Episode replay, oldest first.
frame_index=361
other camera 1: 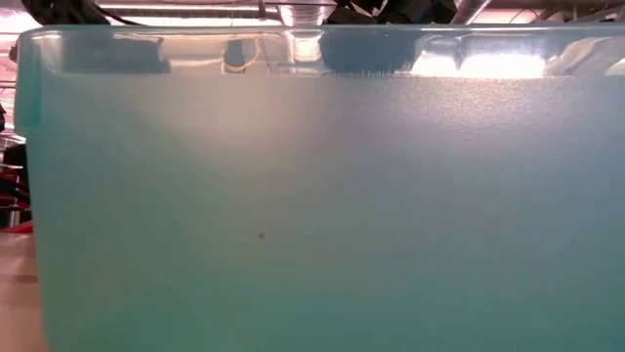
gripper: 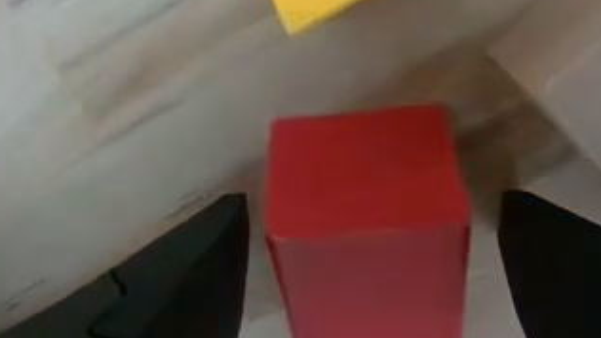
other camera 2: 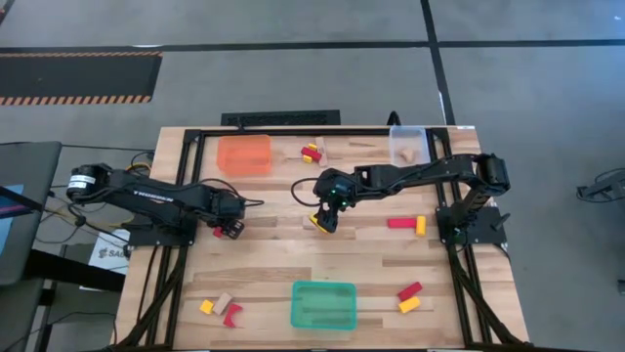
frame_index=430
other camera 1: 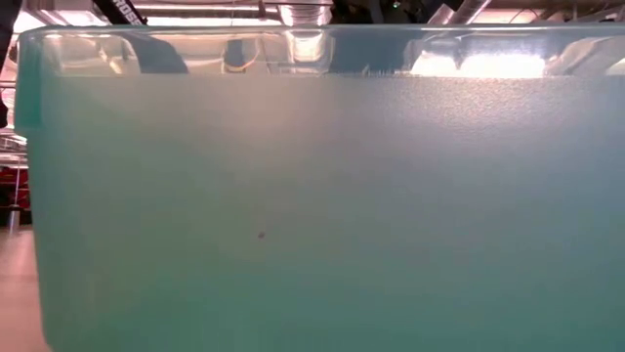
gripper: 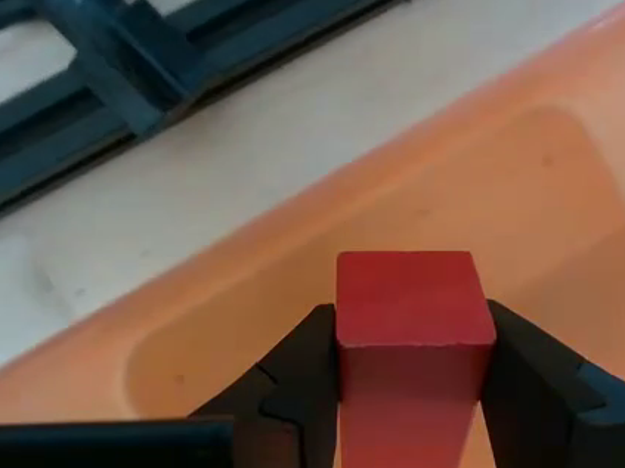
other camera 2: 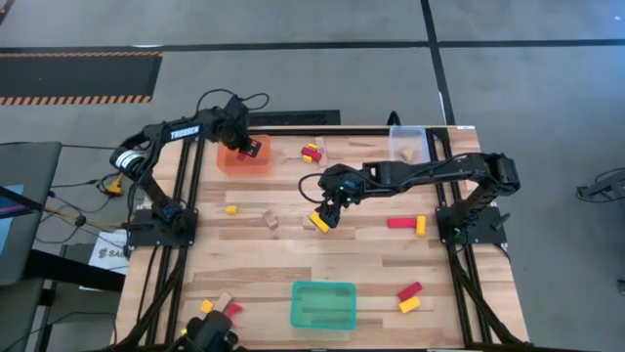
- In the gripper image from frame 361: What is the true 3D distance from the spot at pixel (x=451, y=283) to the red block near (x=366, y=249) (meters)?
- 0.015 metres
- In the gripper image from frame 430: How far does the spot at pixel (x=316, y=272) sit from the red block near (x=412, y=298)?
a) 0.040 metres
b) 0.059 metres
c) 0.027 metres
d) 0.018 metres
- b) 0.059 metres
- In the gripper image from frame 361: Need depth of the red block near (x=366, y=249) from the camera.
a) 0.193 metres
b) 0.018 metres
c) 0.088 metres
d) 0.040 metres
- c) 0.088 metres
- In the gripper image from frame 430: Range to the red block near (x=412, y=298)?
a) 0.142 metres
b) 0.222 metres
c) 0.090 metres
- c) 0.090 metres
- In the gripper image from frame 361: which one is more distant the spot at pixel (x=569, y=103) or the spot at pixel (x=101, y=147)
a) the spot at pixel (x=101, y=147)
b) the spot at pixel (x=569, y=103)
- a) the spot at pixel (x=101, y=147)
